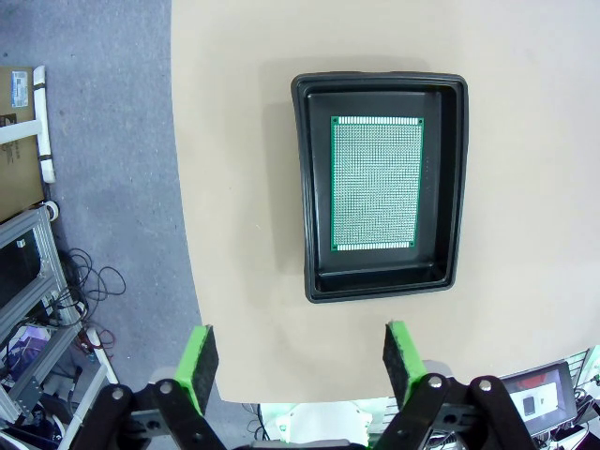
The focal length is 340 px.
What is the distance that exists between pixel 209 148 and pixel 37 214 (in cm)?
121.7

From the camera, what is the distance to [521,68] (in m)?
0.245

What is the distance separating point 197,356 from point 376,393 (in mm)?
346

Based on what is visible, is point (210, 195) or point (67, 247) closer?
point (210, 195)

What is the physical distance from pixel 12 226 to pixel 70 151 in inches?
15.14

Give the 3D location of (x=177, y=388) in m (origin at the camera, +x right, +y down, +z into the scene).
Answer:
(-0.039, 0.051, 0.095)

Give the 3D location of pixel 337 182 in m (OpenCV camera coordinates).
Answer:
(0.032, -0.040, 0.283)

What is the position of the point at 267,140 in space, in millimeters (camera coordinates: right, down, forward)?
(-27, -74, 271)

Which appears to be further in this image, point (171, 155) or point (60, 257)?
point (60, 257)

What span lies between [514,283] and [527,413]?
0.462 metres

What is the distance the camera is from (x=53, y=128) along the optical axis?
41.68 inches

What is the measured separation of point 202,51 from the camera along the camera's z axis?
24.1 cm

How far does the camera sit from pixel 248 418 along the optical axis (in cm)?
168.8

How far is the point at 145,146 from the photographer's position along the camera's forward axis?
111.4cm

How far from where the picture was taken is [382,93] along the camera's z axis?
0.254 m

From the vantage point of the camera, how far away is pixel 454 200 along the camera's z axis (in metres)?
0.263

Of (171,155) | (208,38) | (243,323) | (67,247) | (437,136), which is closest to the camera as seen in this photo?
(208,38)

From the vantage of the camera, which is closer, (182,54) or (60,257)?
(182,54)

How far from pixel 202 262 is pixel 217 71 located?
0.174 m

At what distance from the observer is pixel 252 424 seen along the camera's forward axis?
1.709 meters

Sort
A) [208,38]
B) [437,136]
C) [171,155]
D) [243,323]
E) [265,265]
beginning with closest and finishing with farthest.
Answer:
[208,38] < [437,136] < [265,265] < [243,323] < [171,155]

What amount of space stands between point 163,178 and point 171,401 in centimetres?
119.1

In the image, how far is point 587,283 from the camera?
1.113ft
